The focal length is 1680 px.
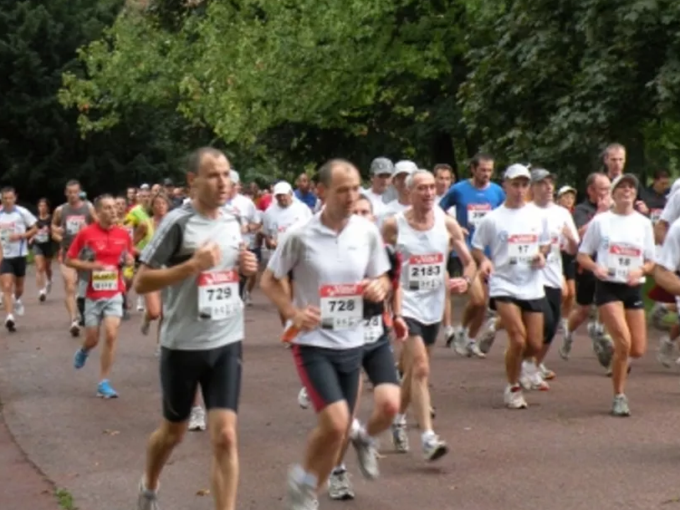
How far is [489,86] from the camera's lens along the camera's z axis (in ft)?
89.4

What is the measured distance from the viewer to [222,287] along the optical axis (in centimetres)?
840

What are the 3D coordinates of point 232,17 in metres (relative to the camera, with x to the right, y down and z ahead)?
(-2.32, -5.12, 36.16)

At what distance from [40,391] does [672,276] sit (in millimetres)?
7081

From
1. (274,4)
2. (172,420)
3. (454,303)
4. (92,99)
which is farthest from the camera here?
(92,99)

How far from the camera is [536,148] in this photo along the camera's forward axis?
25920 millimetres

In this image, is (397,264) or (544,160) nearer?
(397,264)

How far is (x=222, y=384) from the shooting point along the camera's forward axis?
828 cm

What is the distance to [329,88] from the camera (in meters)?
31.9

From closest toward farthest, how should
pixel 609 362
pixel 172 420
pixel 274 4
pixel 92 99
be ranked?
1. pixel 172 420
2. pixel 609 362
3. pixel 274 4
4. pixel 92 99

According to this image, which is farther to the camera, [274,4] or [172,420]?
[274,4]

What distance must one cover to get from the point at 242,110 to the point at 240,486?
937 inches

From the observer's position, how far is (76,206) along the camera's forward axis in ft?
75.4

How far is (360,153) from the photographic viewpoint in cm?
3821

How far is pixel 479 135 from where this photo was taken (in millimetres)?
28292

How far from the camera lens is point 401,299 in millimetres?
10476

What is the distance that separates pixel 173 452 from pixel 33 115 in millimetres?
43669

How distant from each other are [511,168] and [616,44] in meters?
11.4

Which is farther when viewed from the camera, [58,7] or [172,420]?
[58,7]

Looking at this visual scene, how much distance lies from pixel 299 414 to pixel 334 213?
5.05m

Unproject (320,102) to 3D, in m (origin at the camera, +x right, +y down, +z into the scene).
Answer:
(-0.37, -2.91, 32.09)

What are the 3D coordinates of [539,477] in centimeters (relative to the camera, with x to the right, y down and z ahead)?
(122, 137, 1041)

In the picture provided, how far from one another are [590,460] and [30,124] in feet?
147
